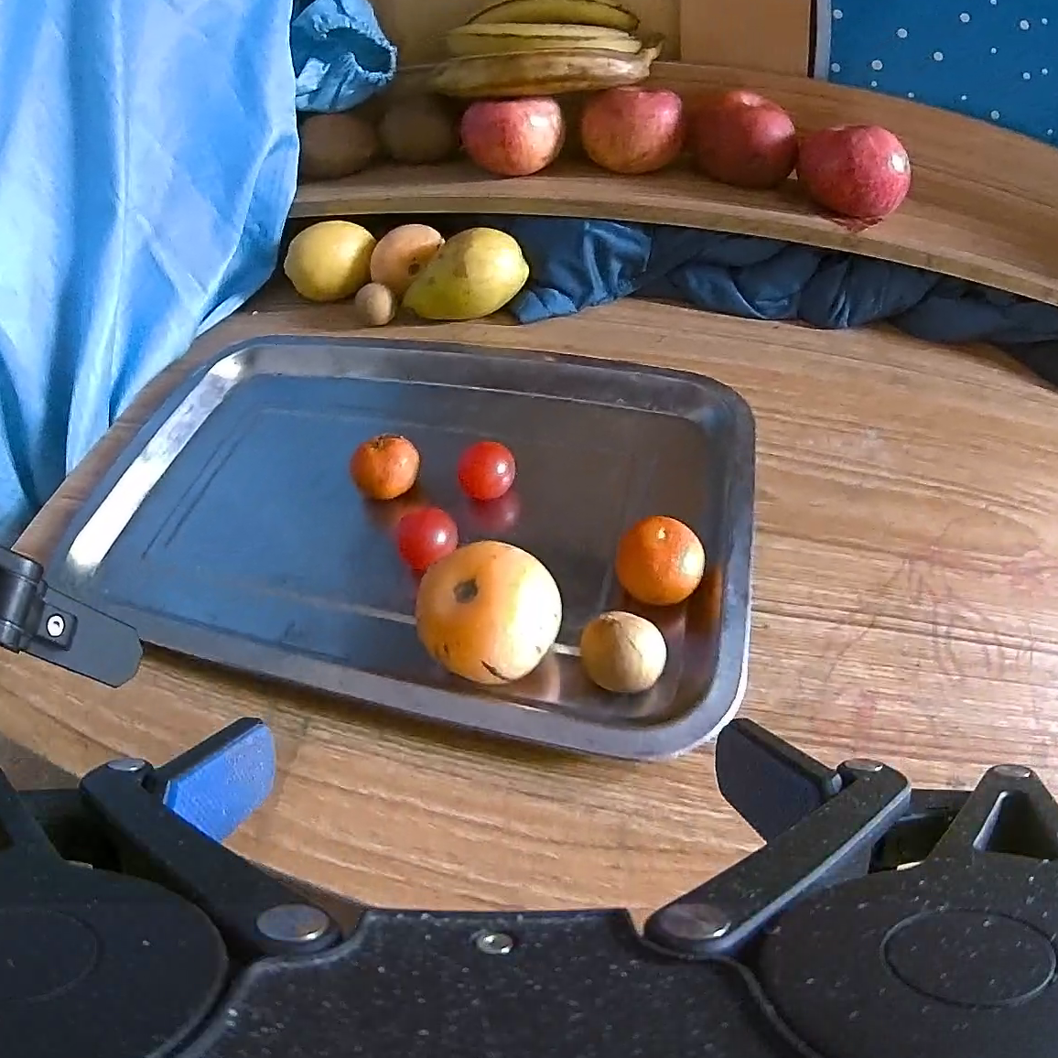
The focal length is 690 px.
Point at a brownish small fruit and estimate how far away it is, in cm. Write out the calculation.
Position in the image: (622, 651)
Opposite edges: (579, 640), (664, 666)
Apparent size = sqrt((664 - 579)**2 + (666 - 640)**2) = 89 px
True size ~ 2.9 cm
Distance from the camera = focal length * true size / apparent size = 690 * 2.9 / 89 = 22.5 cm
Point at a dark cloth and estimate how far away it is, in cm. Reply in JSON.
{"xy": [808, 283], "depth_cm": 35.3}
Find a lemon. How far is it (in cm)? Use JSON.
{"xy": [329, 260], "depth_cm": 39.2}
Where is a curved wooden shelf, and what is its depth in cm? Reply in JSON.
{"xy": [991, 232], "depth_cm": 31.6}
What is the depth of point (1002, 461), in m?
0.279
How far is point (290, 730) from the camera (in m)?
0.230
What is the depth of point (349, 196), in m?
0.390
